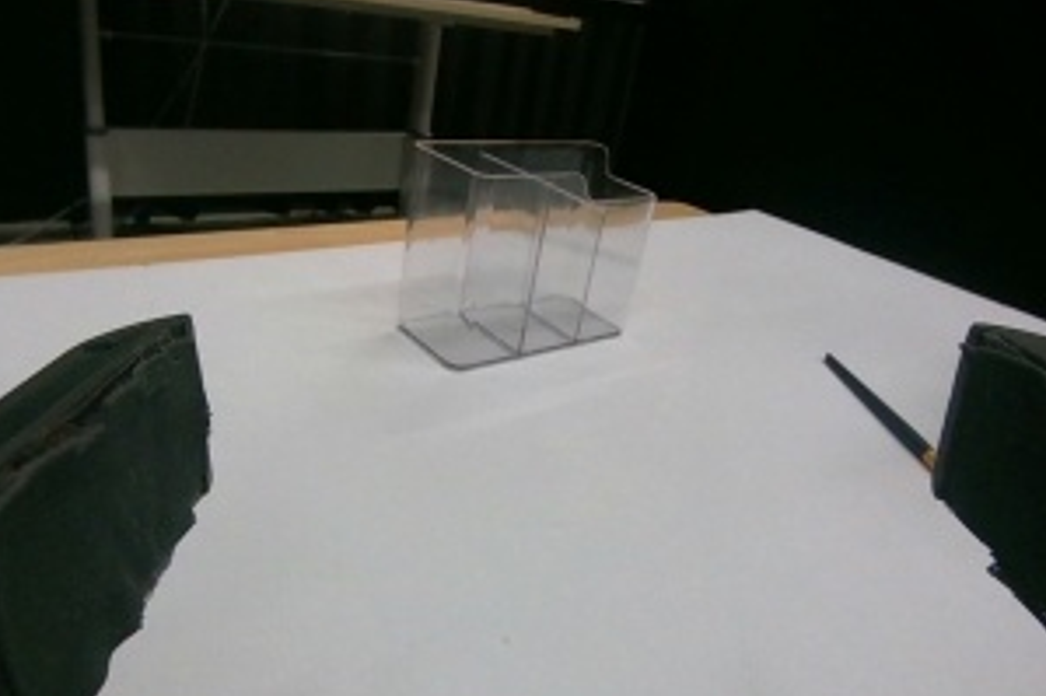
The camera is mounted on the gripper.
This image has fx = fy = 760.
Do you know how wide the organizer at <529, 225> is? Measure in cm. A rough figure will do. Leave out the unit.
Answer:
13
Find the distance between the organizer at <529, 225> and the camera. Measure in cm. A rough figure will do. Leave out the unit.
Answer:
37
